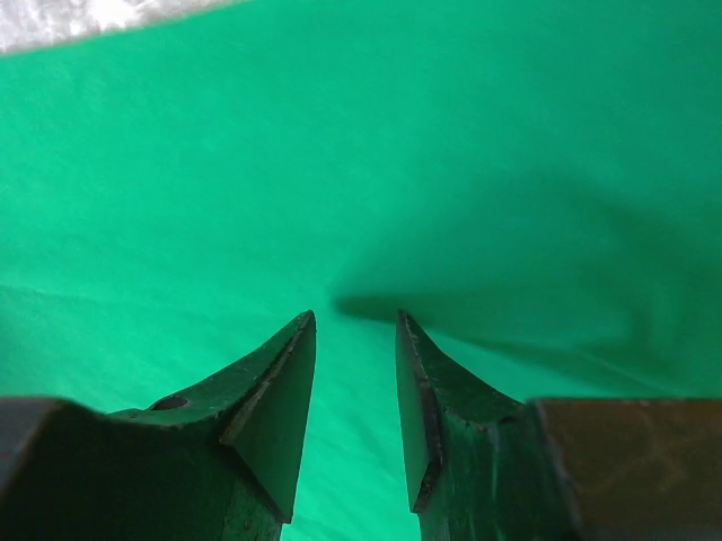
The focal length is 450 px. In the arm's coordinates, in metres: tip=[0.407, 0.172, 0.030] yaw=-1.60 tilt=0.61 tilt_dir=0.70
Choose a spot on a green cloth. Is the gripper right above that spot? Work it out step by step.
Green cloth: pixel (494, 168)
Spot straight below the gripper: (370, 306)
Error right in the picture ≈ 0.038 m
Error up in the picture ≈ 0.053 m
Picture right, in the arm's axes = (cos(yaw), sin(yaw)) = (cos(-1.60), sin(-1.60)) = (-0.029, -1.000)
Picture up, in the arm's axes = (-sin(yaw), cos(yaw)) = (1.000, -0.029)
Move = error right · picture right + error up · picture up = 0.038 · (-0.029, -1.000) + 0.053 · (1.000, -0.029) = (0.052, -0.040) m
New position = tip + move = (0.407, 0.172) + (0.052, -0.040) = (0.459, 0.132) m
Distance to move = √(0.052² + (-0.040)²) = 0.066 m
Lined up (within 0.02 m)? 0.066 ≥ 0.02, so no
